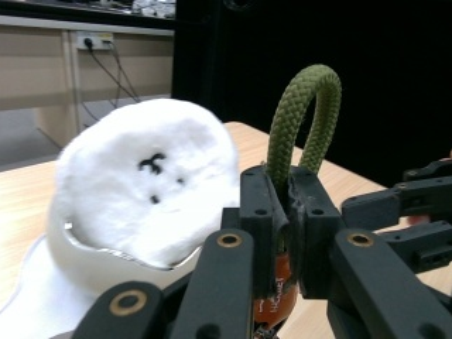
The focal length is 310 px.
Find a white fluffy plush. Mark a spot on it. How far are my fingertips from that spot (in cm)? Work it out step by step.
Where the fingertips would meet: pixel (277, 189), depth ≈ 11.4 cm
White fluffy plush: pixel (149, 173), depth ≈ 24.5 cm
Ahead = object depth - fingertip depth = 24.5 - 11.4 = 13.1 cm
Right of the fingertips ≈ -9.2 cm
Down from the fingertips ≈ -0.5 cm
Total distance = sqrt(ahead^2 + right^2 + down^2) = sqrt(13.1^2 + (-9.2)^2 + (-0.5)^2) = 16.0 cm
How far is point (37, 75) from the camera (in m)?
1.40
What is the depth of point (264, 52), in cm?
129.5
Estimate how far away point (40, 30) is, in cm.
132.0
